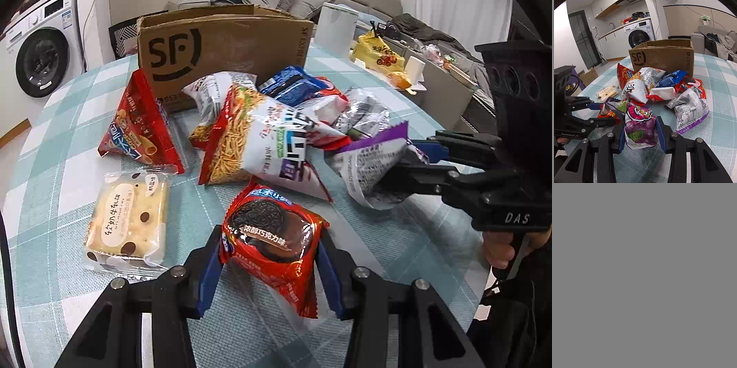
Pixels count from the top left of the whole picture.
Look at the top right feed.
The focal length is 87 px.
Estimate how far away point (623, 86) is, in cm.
25.6
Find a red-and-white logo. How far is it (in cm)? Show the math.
Location: (634, 114)
Edge pixels: (627, 111), (651, 118)
Size in pixels = √((651 − 627)² + (118 − 111)²) = 25 px
Physical size ≈ 3.2 cm
Depth = focal length × physical size / size in pixels = 87 × 3.2 / 25 = 11.1 cm
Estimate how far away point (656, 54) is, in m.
0.22
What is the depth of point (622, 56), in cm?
216.9
